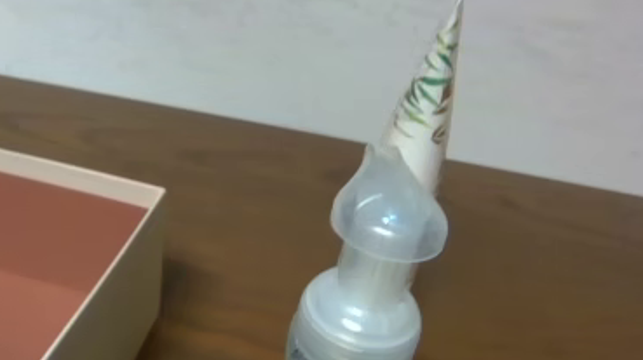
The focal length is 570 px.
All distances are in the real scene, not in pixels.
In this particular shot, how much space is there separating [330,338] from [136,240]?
12.8 cm

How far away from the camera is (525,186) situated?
606 mm

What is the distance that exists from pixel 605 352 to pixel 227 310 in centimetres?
25.6

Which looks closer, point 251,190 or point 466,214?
point 251,190

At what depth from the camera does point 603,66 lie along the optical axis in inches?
22.49

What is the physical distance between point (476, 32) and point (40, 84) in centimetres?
45.5

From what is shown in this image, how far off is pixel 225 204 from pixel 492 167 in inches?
12.02

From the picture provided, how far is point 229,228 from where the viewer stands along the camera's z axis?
1.435 ft

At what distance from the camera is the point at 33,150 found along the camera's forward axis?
1.578 feet

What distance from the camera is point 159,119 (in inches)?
22.90

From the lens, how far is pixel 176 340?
1.069ft

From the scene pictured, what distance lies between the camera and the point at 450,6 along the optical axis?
550 millimetres

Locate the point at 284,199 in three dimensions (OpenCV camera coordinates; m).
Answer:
(-0.033, 0.017, 0.490)

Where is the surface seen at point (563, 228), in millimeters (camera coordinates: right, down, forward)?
(215, 45, 543)

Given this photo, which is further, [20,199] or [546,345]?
[546,345]

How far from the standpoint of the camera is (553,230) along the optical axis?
0.54 meters

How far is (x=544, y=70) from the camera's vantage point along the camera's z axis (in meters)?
0.57

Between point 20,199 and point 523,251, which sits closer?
point 20,199

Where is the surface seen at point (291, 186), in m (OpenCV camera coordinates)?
(-0.028, 0.007, 0.511)

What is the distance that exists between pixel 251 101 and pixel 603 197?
0.37 metres

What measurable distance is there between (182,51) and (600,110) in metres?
0.41

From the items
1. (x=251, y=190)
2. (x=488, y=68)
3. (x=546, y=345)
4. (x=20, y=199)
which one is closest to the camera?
(x=20, y=199)

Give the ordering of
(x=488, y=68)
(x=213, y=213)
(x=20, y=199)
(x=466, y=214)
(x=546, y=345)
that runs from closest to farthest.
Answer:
(x=20, y=199), (x=546, y=345), (x=213, y=213), (x=466, y=214), (x=488, y=68)
